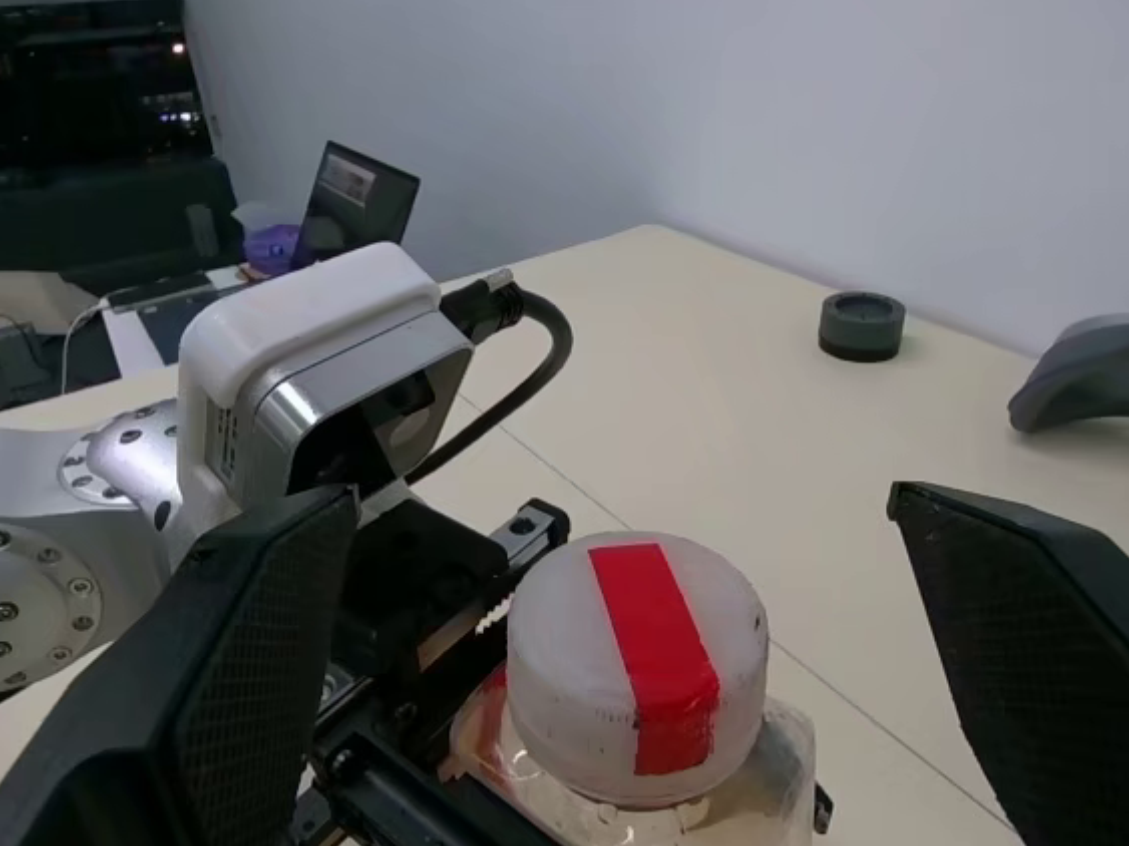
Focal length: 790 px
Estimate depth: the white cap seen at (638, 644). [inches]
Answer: Its depth is about 4.6in.
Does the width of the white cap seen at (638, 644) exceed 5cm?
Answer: No
